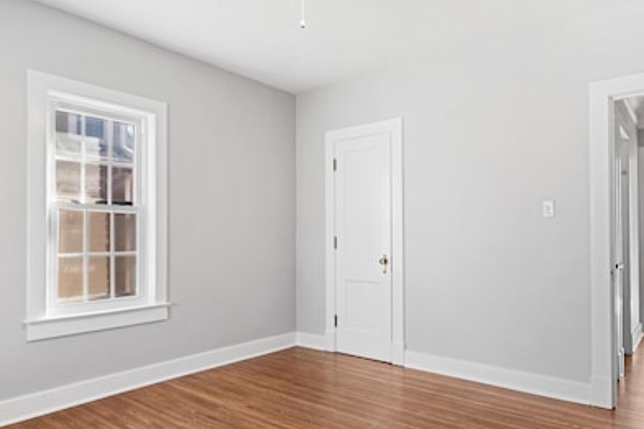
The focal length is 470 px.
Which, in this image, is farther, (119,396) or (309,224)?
(309,224)

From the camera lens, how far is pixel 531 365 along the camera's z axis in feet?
11.9

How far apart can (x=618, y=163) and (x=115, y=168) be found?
4272 mm

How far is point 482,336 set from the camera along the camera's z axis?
12.8 ft

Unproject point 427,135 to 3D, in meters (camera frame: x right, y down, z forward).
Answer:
(0.94, -0.70, 4.29)

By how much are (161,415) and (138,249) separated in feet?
4.62

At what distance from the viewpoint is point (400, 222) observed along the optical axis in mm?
4412

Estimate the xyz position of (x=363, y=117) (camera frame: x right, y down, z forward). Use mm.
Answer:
(405, -953, 4733)

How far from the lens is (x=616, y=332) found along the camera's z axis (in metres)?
3.52

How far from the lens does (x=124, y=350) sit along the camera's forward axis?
11.9 ft

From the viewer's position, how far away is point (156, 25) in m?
3.57

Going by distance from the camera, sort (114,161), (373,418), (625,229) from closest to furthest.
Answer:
(373,418)
(114,161)
(625,229)

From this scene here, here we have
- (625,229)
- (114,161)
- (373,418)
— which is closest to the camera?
(373,418)

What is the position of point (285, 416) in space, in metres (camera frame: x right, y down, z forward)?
(-0.25, 1.36, 3.08)

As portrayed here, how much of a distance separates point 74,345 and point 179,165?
171 cm

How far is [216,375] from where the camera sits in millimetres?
4018

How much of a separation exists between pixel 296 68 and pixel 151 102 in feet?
4.56

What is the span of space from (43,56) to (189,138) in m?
1.31

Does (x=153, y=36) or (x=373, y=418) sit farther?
(x=153, y=36)

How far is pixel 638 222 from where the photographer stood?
5419 mm

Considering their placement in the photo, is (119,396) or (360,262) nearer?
(119,396)

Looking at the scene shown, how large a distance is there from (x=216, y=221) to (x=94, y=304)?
1330 mm

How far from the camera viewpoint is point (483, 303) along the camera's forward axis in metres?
3.90
